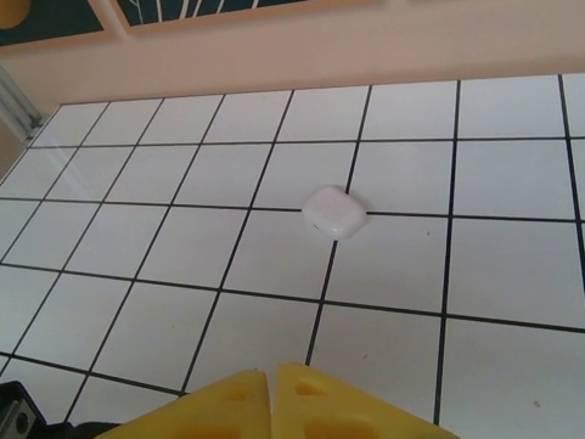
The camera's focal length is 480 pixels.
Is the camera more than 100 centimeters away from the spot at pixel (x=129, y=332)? no
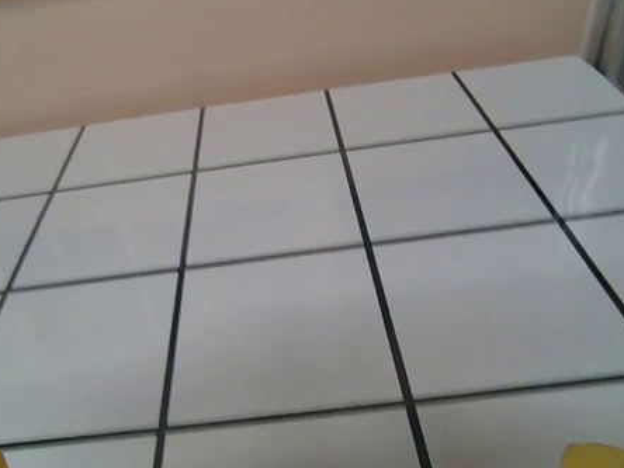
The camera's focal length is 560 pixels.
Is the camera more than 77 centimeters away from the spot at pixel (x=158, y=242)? no
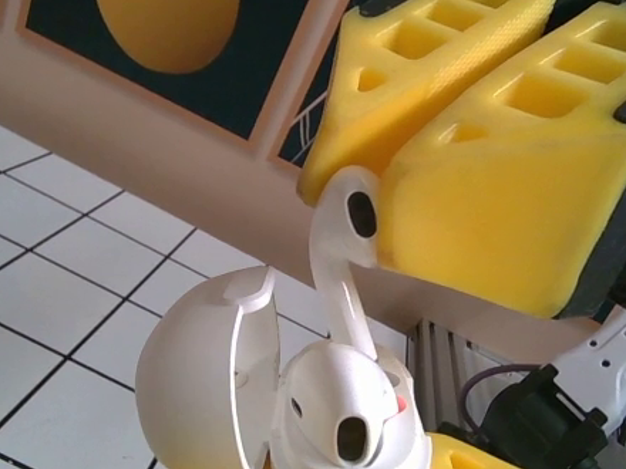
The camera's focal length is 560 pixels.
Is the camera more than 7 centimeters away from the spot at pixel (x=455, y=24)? yes
